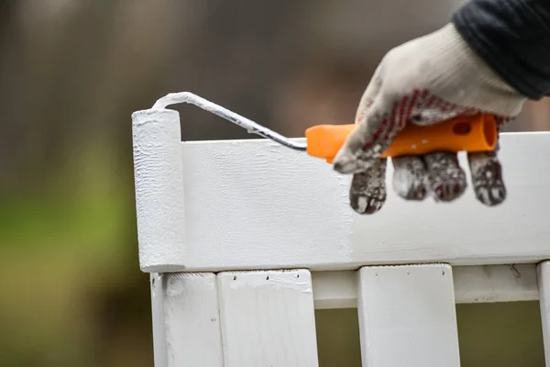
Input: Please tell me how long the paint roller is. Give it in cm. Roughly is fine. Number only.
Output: 22
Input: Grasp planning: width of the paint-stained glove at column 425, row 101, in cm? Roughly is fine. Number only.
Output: 10
